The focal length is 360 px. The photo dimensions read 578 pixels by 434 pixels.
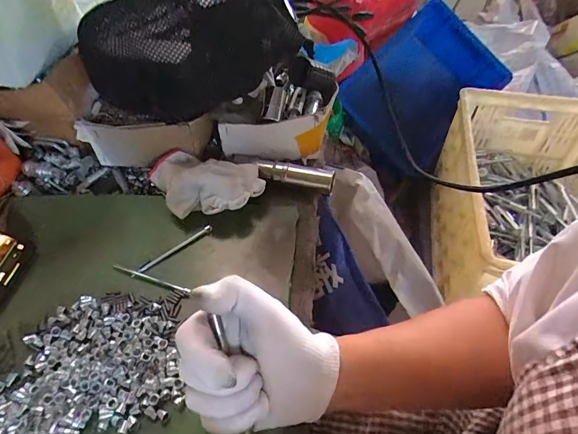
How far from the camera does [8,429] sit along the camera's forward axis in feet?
0.869

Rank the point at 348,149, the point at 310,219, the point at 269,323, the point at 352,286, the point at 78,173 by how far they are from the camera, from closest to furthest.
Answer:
the point at 269,323 < the point at 310,219 < the point at 78,173 < the point at 352,286 < the point at 348,149

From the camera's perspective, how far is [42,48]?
38.3cm

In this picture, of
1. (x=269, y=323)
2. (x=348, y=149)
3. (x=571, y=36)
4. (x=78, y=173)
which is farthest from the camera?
(x=571, y=36)

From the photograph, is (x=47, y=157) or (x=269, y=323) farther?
(x=47, y=157)

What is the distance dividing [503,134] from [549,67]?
45.3cm

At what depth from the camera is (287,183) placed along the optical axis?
41.4 cm

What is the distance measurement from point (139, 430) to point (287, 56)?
0.409 m

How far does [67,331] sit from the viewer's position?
31.4cm

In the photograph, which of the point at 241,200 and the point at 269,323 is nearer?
the point at 269,323

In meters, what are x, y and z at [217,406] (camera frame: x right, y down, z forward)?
(-0.046, 0.121, 0.231)

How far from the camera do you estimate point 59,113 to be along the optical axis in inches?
16.51

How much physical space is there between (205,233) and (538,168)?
865mm

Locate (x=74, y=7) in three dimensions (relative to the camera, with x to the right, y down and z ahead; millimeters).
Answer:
(-251, -245, 421)

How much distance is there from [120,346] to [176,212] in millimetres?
142

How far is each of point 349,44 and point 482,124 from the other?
14.07 inches

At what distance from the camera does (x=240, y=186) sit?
38.0cm

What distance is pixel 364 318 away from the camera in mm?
588

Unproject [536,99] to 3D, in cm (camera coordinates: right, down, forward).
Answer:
(52.6, -25.0, 76.8)

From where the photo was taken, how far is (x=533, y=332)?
9.36 inches

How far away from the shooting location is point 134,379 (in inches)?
11.15

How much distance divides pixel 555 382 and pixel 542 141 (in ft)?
2.614

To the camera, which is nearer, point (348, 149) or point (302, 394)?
point (302, 394)
